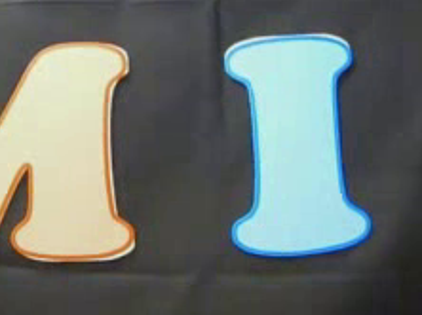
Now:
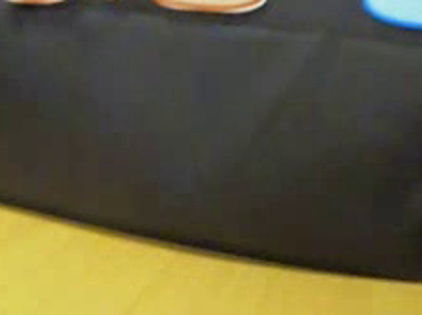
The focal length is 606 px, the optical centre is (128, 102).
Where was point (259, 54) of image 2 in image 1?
[133, 298]
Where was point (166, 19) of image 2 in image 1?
[35, 271]
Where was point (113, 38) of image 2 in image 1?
out of view
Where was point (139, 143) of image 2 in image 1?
out of view
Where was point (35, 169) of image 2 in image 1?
out of view
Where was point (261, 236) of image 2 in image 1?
out of view
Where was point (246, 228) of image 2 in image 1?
out of view
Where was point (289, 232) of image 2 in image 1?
out of view
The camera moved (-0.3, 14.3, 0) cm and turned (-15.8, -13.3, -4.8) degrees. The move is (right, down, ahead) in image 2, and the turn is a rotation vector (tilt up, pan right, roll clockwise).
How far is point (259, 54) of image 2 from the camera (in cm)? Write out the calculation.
Match in image 1: (133, 298)
Lens distortion: too large to triangulate
Estimated depth ≈ 73.7 cm
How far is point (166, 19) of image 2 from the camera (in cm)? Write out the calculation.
Match in image 1: (35, 271)
Lens distortion: too large to triangulate
Estimated depth ≈ 76.7 cm
